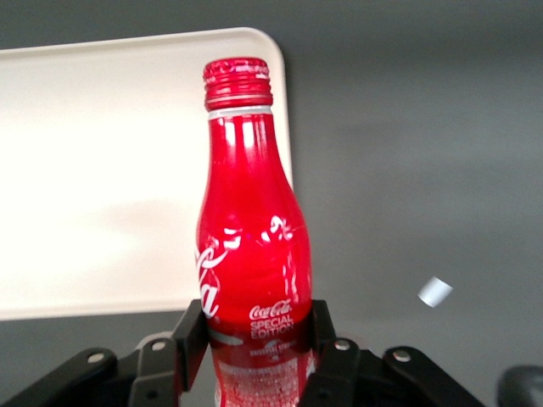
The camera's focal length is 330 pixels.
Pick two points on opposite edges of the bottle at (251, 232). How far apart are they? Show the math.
Actual size ~ 4.5 cm
Edges: (197, 235), (306, 230)
Size in the image = sqrt((306 - 197)**2 + (235 - 230)**2) = 109 px
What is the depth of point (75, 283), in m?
0.352
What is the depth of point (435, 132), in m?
0.314
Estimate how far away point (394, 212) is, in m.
0.330
